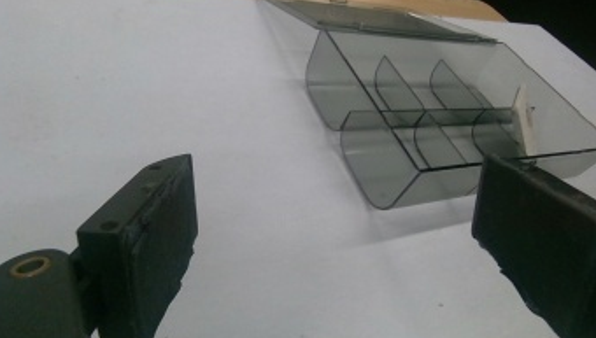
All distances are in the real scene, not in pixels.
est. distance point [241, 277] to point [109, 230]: 11 centimeters
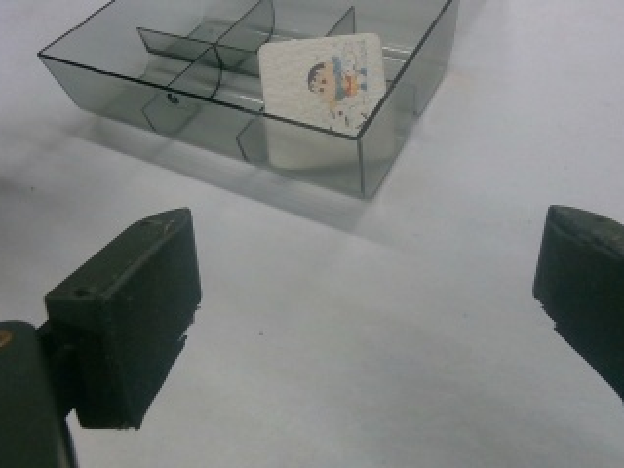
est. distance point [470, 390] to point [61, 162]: 23 centimeters
